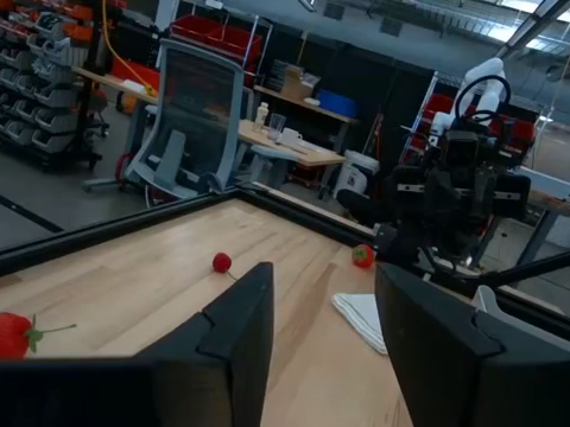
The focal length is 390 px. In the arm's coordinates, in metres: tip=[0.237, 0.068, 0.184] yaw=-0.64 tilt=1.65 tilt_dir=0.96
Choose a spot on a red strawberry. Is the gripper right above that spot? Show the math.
Red strawberry: pixel (1, 338)
Where the gripper would land: below the picture
Offset right in the picture ≈ -0.166 m
Offset up in the picture ≈ 0.134 m
Picture right, in the arm's axes = (cos(yaw), sin(yaw)) = (cos(-0.64), sin(-0.64)) = (0.802, -0.597)
Picture up, in the arm's axes = (-sin(yaw), cos(yaw)) = (0.597, 0.802)
Move = offset right × picture right + offset up × picture up = -0.166 × (0.802, -0.597) + 0.134 × (0.597, 0.802) = (-0.053, 0.207) m
Goal = tip + move = (0.237, 0.068) + (-0.053, 0.207) = (0.184, 0.275) m
Distance to move = √((-0.053)² + 0.207²) = 0.214 m
Lined up (within 0.02 m)? 0.214 ≥ 0.02, so no
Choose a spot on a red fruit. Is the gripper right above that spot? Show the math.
Red fruit: pixel (221, 261)
Where the gripper would land: below the picture
Offset right in the picture ≈ -0.050 m
Offset up in the picture ≈ 0.372 m
Picture right, in the arm's axes = (cos(yaw), sin(yaw)) = (cos(-0.64), sin(-0.64)) = (0.802, -0.597)
Picture up, in the arm's axes = (-sin(yaw), cos(yaw)) = (0.597, 0.802)
Move = offset right × picture right + offset up × picture up = -0.050 × (0.802, -0.597) + 0.372 × (0.597, 0.802) = (0.182, 0.328) m
Goal = tip + move = (0.237, 0.068) + (0.182, 0.328) = (0.419, 0.396) m
Distance to move = √(0.182² + 0.328²) = 0.375 m
Lined up (within 0.02 m)? 0.375 ≥ 0.02, so no
